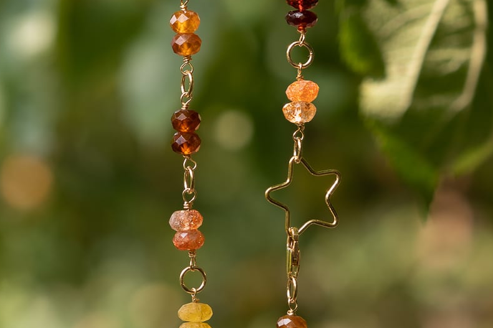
> For this image, determine the depth of the star-shaped gold charm. Answer in a sentence.
The star-shaped gold charm appears at a camera distance of 20 centimeters.
> distance the star-shaped gold charm seen at 327,196 and pixel 386,7
Answer in a sentence.
Measured in 3D, the distance from the star-shaped gold charm seen at 327,196 to pixel 386,7 is 3 centimeters.
> Could you work out the distance between pixel 482,25 and pixel 378,91? Answer in a sentence.
The straight-line distance between pixel 482,25 and pixel 378,91 is 2 centimeters.
> How much distance separates the camera from pixel 386,7? Answer in a sentence.
Pixel 386,7 appears at a camera distance of 19 centimeters.
> Find the depth of pixel 378,91. Answer in a sentence.
Pixel 378,91 appears at a camera distance of 19 centimeters.
